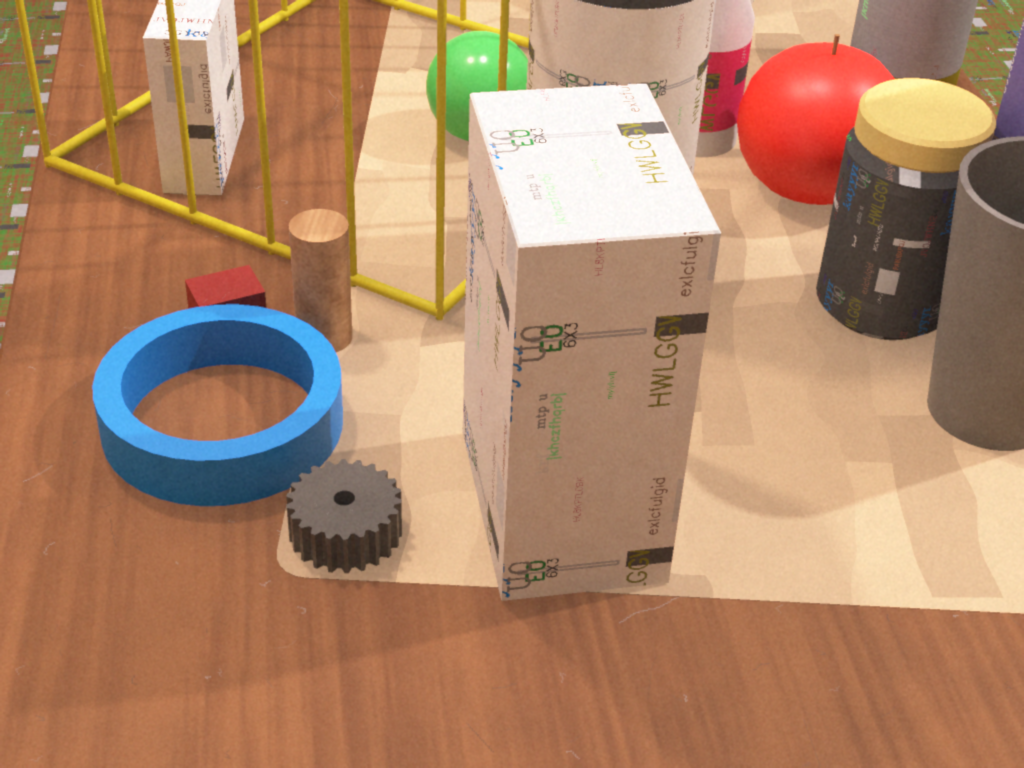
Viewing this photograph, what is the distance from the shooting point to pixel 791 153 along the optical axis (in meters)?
0.725

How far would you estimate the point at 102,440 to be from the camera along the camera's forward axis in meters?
0.599

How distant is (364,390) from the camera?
2.108ft

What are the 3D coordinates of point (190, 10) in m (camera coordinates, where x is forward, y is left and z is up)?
(0.720, 0.152, 0.176)

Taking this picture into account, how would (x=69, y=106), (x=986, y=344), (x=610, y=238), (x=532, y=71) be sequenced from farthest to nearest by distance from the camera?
1. (x=69, y=106)
2. (x=532, y=71)
3. (x=986, y=344)
4. (x=610, y=238)

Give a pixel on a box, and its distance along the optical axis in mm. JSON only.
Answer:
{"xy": [581, 334], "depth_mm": 480}

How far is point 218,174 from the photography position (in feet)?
2.444

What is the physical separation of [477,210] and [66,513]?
0.652 ft

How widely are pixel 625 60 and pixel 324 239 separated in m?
0.142

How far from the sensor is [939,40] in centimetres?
82.7

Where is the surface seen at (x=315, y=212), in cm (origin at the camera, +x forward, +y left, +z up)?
(63.9, 8.2, 7.2)

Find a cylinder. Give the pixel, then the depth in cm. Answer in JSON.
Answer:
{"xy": [322, 274], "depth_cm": 63.3}

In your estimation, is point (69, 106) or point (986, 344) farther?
point (69, 106)

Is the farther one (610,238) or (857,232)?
(857,232)

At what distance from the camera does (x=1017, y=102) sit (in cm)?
63.5

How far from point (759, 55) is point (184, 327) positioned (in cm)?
41.5

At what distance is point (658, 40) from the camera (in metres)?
0.603

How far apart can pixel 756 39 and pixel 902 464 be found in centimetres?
37.2

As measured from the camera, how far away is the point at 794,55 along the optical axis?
0.735m
